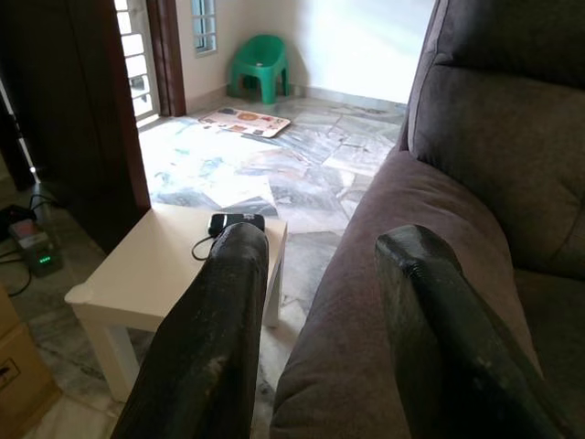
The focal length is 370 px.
What's the range from the camera to pixel [58, 328] in inches? Reply in plain English.
Answer:
That's 38.0 inches.
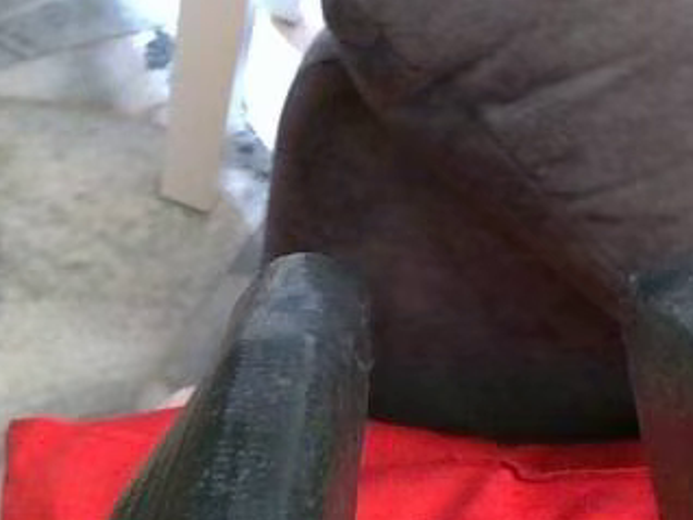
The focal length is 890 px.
What's the range from the camera to pixel [582, 266] in inches? Reply in plain English.
Answer:
That's 10.9 inches.
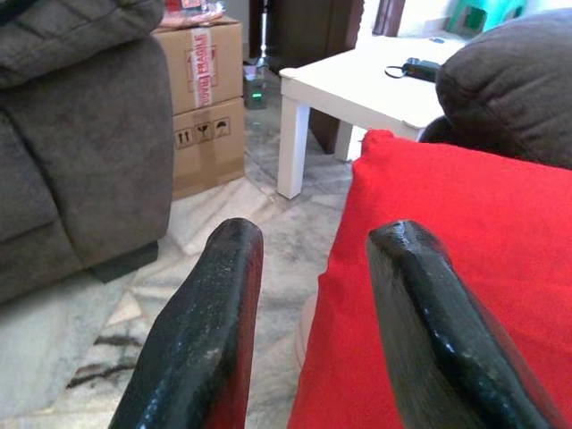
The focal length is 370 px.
What's the range from the camera to pixel [48, 26] in inches? Reply in plain English.
Answer:
That's 16.0 inches.
